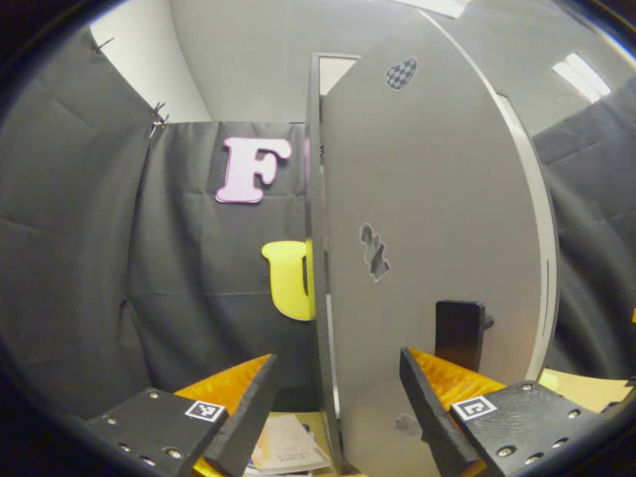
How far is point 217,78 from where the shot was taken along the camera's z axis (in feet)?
5.602

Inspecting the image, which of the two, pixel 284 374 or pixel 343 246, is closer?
pixel 343 246

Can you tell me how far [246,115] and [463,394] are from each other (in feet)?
9.679

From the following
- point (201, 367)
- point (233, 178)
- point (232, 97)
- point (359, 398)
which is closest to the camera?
point (359, 398)

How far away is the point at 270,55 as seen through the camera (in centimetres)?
150.0

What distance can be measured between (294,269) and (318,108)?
0.637 metres

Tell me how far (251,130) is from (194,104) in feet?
4.500

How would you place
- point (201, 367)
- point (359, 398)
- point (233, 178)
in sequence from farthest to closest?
point (233, 178) > point (201, 367) > point (359, 398)

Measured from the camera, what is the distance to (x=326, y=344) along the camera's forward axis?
1.065 feet

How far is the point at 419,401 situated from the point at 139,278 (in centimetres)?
94.1

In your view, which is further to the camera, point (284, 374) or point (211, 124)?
point (211, 124)

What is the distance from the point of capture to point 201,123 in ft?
3.173

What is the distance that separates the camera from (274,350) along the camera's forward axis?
30.51 inches

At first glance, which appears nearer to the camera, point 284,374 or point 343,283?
point 343,283

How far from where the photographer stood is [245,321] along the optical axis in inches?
30.90

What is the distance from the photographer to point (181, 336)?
27.41 inches

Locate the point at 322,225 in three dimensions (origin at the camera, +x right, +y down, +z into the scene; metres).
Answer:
(0.006, -0.021, 0.351)

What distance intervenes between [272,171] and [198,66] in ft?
5.825

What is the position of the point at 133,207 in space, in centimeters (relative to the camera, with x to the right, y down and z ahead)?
(-73.3, -13.3, 75.5)

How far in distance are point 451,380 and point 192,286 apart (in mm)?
859

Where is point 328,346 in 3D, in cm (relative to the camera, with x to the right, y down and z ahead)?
(1.4, 17.9, 32.3)

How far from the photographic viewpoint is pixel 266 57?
1.525 m

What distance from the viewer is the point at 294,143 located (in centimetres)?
105.5
